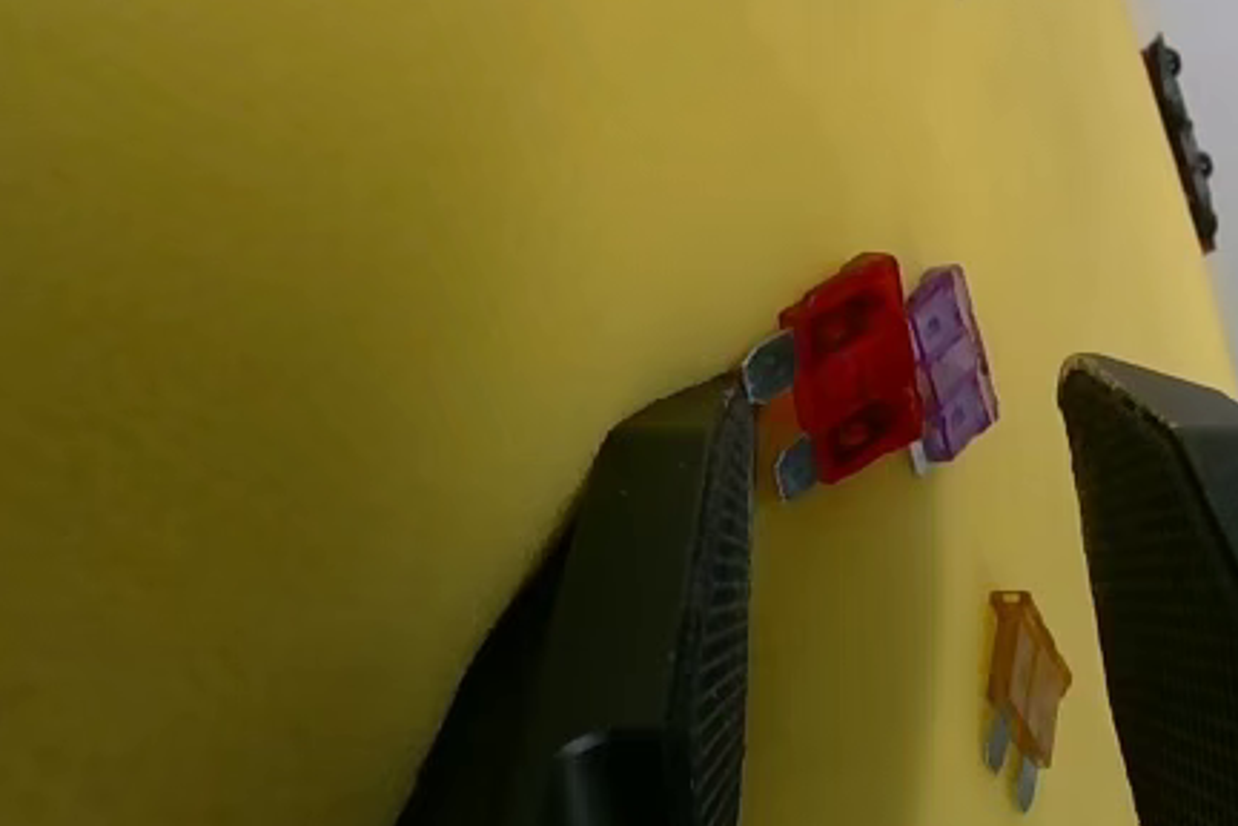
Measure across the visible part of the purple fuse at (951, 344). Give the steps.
True size ~ 2.0 cm
Opposite edges: (944, 268), (962, 451)
Size in pixels = sqrt((962 - 944)**2 + (451 - 268)**2) = 184 px
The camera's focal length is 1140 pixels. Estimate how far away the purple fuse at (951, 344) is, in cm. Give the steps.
Distance = focal length * true size / size in pixels = 1140 * 2.0 / 184 = 12.4 cm
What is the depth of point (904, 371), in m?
0.11
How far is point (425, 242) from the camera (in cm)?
7.1
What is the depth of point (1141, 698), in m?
0.08
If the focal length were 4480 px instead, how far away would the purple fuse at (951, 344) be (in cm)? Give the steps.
Distance = focal length * true size / size in pixels = 4480 * 2.0 / 184 = 48.7 cm
